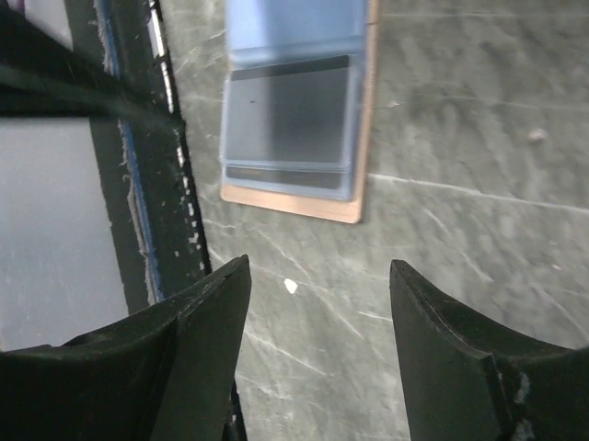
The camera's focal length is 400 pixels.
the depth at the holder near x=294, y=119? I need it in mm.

Close to 235 mm.

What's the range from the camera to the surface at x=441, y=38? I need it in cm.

It's roughly 17.7 cm from the lens.

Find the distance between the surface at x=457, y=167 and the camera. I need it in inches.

Approximately 7.0 in.

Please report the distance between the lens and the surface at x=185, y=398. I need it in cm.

That's 8.8 cm.

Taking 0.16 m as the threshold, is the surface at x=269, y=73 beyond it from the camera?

Yes

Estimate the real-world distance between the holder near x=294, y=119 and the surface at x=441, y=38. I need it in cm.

About 9.2 cm.

